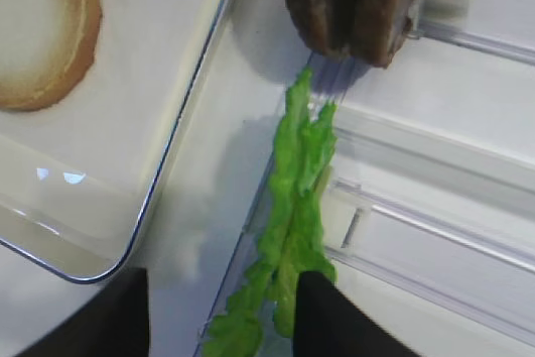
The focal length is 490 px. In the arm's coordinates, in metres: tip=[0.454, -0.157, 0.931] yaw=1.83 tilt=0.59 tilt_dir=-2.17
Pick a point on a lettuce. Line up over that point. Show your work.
Lettuce: pixel (291, 231)
Spot straight below the gripper: (327, 261)
Gap right in the picture ≈ 0.008 m, after correcting for the viewing angle (in raw pixels, the point is left of the landing spot)
Gap up in the picture ≈ 0.015 m
Picture right, in the arm's axes = (cos(yaw), sin(yaw)) = (cos(1.83), sin(1.83)) = (-0.256, 0.967)
Picture up, in the arm's axes = (-sin(yaw), cos(yaw)) = (-0.967, -0.256)
Move = gap right × picture right + gap up × picture up = 0.008 × (-0.256, 0.967) + 0.015 × (-0.967, -0.256) = (-0.017, 0.004) m
Target = tip + move = (0.454, -0.157) + (-0.017, 0.004) = (0.437, -0.153) m
Distance to move = √((-0.017)² + 0.004²) = 0.017 m
Lined up already (within 0.02 m)? 0.017 < 0.02, so yes
